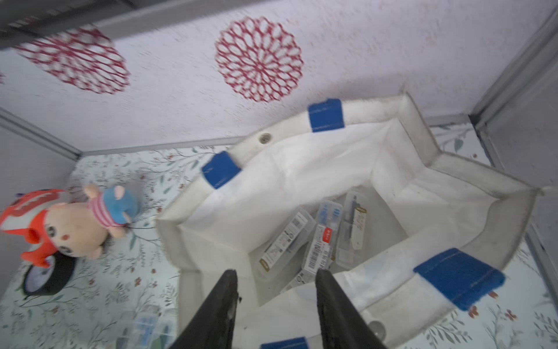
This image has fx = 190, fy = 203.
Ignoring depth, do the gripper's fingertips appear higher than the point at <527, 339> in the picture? Yes.
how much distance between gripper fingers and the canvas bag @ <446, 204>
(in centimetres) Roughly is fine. About 22 cm.
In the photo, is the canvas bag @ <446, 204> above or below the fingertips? Above.
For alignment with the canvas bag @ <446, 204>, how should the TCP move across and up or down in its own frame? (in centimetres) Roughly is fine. 18 cm right, 4 cm down.
